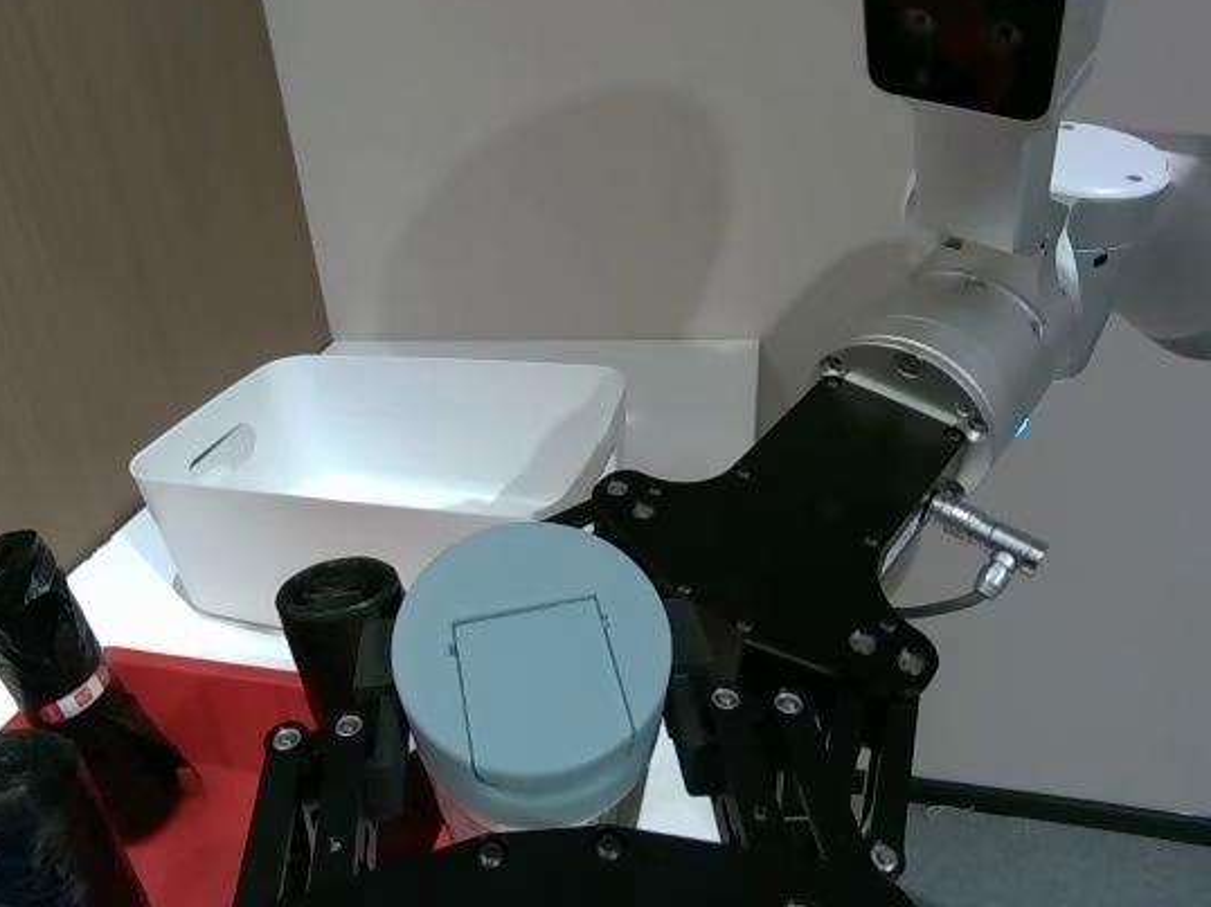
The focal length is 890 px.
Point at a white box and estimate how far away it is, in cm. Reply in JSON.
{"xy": [323, 458], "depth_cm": 73.3}
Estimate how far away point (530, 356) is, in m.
0.961
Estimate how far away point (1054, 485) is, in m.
0.941
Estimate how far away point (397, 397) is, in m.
0.703
